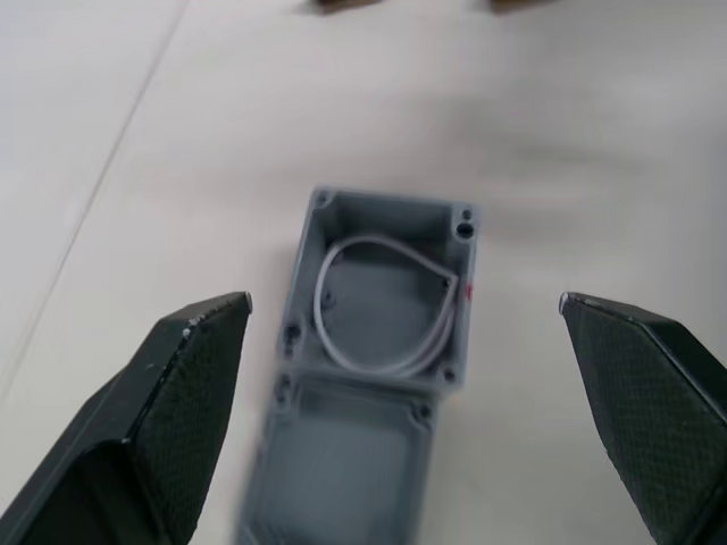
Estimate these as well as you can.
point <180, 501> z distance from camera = 6.5cm.
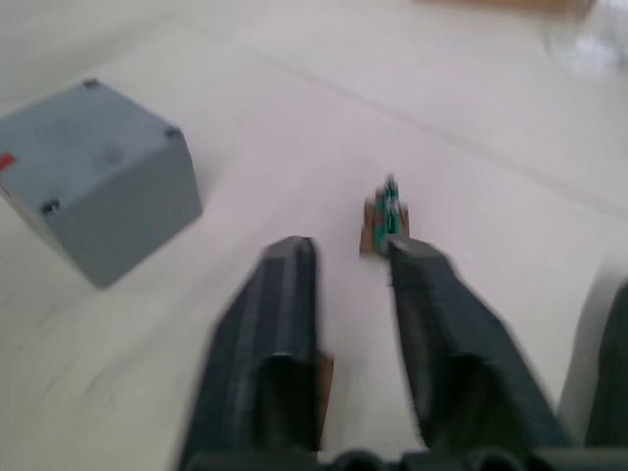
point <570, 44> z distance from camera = 34.8cm.
